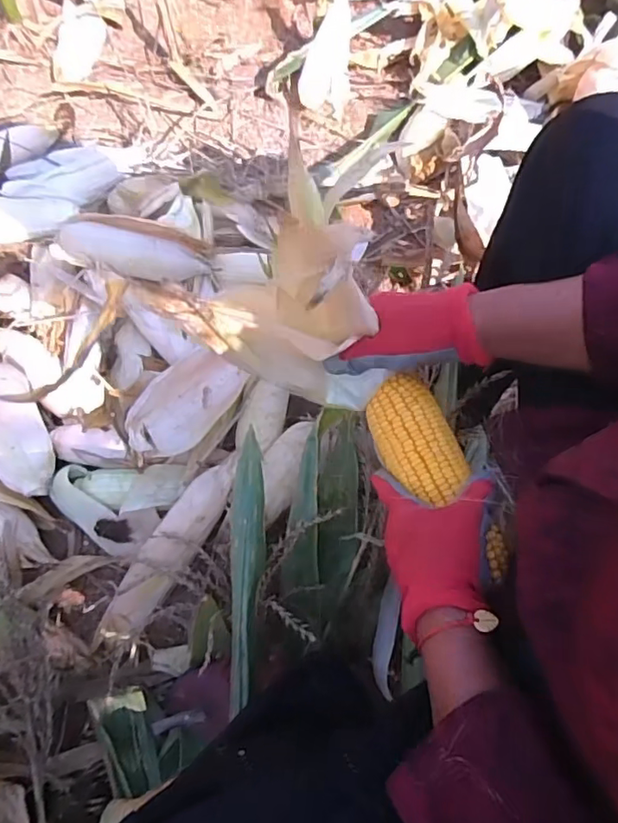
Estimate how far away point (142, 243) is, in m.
0.717
